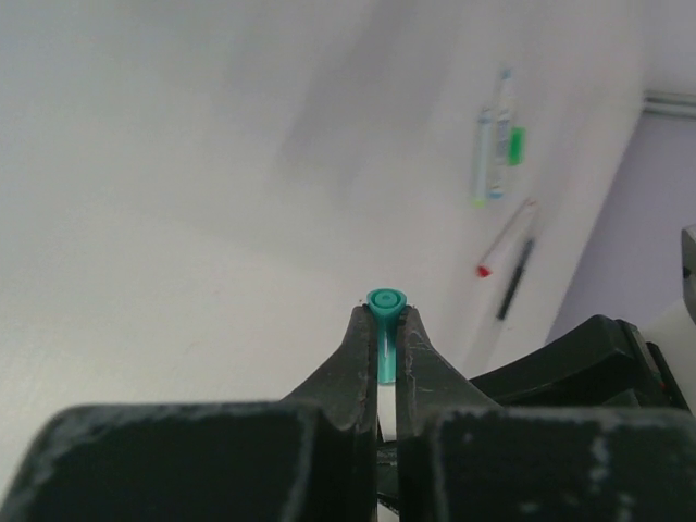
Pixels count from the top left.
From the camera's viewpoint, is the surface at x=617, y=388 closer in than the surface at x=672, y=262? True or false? True
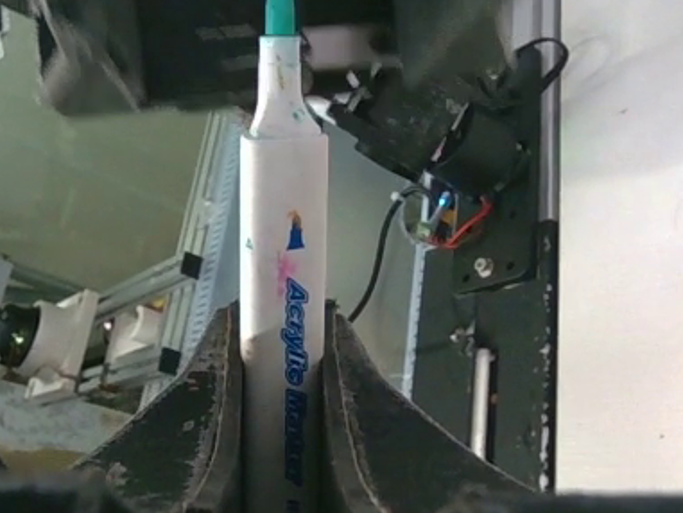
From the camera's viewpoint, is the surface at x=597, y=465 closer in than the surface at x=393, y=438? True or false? False
